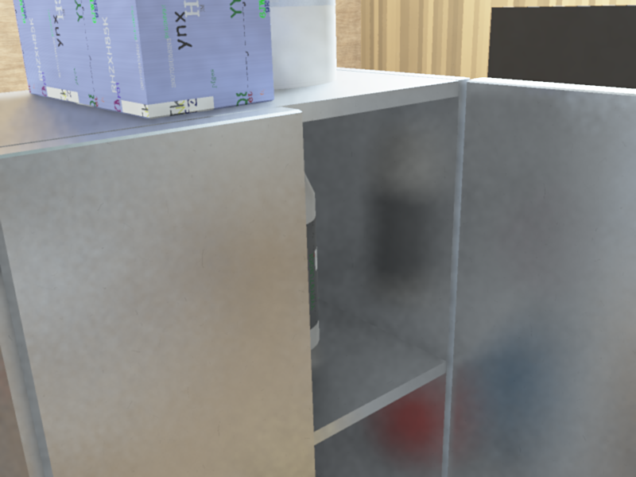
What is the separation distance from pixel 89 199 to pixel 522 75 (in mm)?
962

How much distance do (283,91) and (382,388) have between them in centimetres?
18.0

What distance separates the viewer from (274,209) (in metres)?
0.270

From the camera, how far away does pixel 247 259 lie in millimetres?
267

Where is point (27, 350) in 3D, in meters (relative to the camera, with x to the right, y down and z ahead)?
(-0.098, 0.038, 0.217)

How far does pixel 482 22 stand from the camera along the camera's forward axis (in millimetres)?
3375

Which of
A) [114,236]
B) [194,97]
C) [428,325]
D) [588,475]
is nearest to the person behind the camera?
[114,236]

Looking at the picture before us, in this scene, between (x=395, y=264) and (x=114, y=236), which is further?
(x=395, y=264)

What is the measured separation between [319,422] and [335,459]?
7.98 inches

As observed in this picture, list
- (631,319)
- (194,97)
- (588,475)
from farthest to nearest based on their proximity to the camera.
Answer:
(588,475) → (631,319) → (194,97)

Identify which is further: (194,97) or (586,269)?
(586,269)

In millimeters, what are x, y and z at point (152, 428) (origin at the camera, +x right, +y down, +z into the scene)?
(-66, 76, 257)

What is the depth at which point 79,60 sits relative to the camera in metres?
0.286

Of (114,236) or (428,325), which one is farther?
(428,325)

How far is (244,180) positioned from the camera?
0.841ft

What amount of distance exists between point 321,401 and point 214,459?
0.325 feet

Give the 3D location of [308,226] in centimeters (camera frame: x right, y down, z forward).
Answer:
(-0.6, -0.7, 39.6)

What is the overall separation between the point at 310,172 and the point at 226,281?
218 millimetres

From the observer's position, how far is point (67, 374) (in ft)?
0.749

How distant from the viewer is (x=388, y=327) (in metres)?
0.442

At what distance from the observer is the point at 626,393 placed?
0.321 metres

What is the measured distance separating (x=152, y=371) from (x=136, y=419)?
20 mm

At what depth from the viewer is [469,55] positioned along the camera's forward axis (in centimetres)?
347.3
